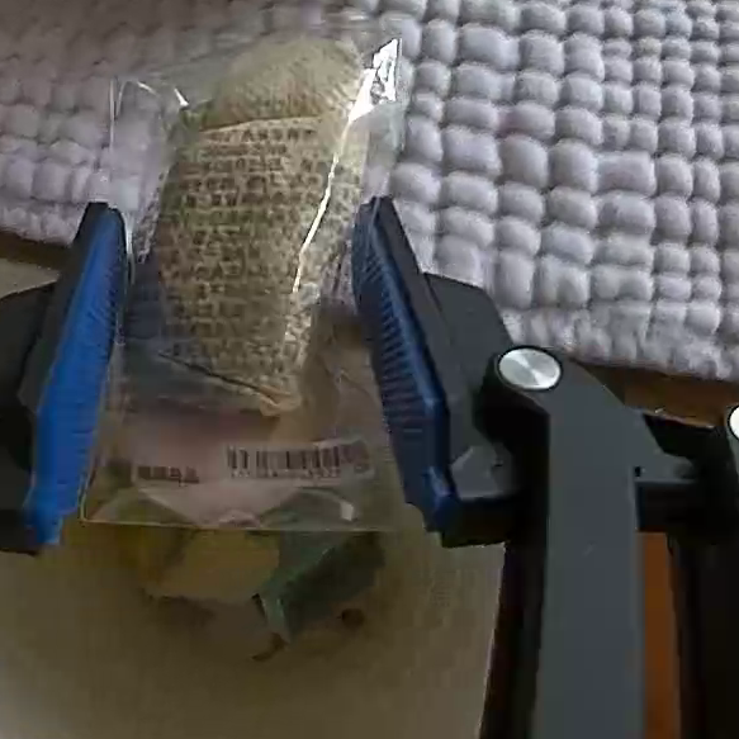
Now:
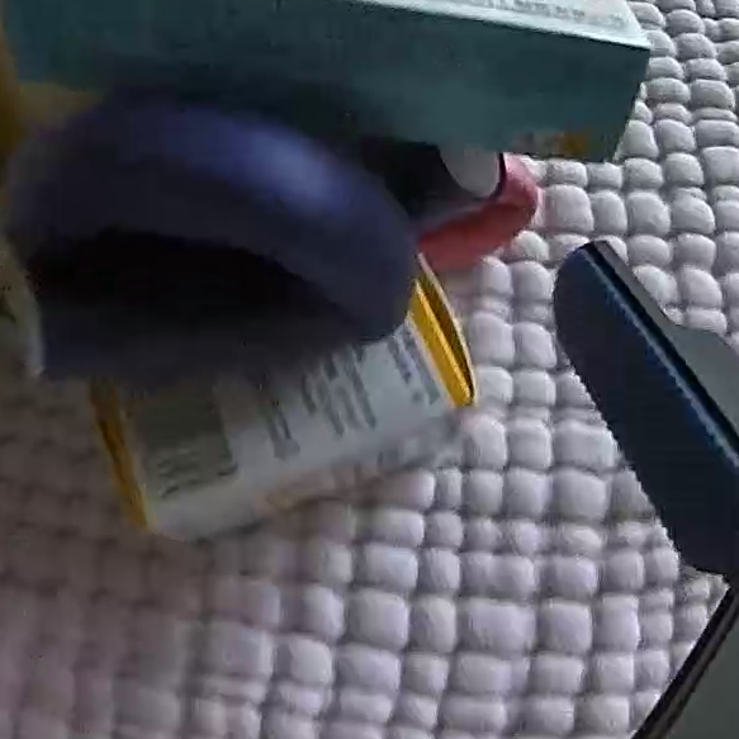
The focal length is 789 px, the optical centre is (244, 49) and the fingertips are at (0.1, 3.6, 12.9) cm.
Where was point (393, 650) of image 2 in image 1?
[409, 59]
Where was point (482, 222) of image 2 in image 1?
out of view
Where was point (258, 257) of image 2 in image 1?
out of view
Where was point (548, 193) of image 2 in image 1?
out of view
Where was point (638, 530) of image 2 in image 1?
out of view
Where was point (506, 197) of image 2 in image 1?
out of view
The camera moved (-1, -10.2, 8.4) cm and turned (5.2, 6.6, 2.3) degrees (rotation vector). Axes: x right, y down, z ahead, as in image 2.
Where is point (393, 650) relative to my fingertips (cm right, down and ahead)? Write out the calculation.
Same point in image 1: (409, 59)
Lens distortion: too large to triangulate
Estimated depth ≈ 12.3 cm
Right of the camera ≈ 3.0 cm
Down from the camera ≈ 12.2 cm
From the fingertips = (right, down, depth) - fingertips = (3.0, 12.2, 12.3) - (0.1, 3.6, 12.9) = (2.9, 8.6, -0.6) cm
Would the fingertips close on that exact spot? no
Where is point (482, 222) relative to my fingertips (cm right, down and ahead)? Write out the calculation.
Same point in image 1: out of view, so can't triangulate
Estimated depth ≈ 16.7 cm
Right of the camera ≈ 5.3 cm
Down from the camera ≈ 3.8 cm
From the fingertips = (right, down, depth) - fingertips = (5.3, 3.8, 16.7) - (0.1, 3.6, 12.9) = (5.2, 0.2, 3.8) cm
Would the fingertips close on that exact spot? no
